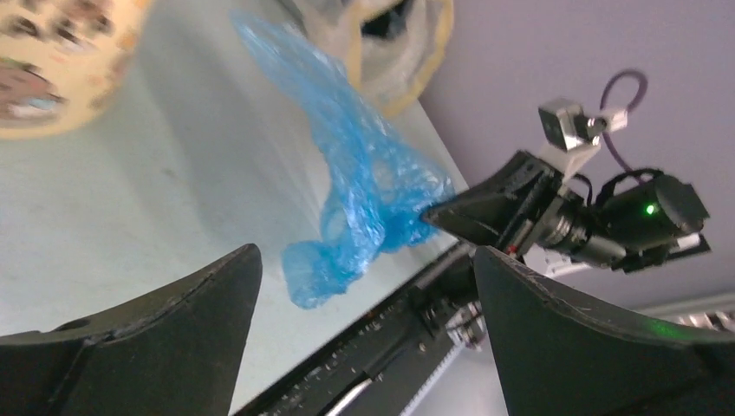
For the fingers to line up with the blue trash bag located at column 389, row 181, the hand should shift 2.0 cm right.
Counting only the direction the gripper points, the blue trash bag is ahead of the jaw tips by 14.7 cm.
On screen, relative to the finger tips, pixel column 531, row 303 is lower.
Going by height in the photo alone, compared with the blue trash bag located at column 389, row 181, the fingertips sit lower.
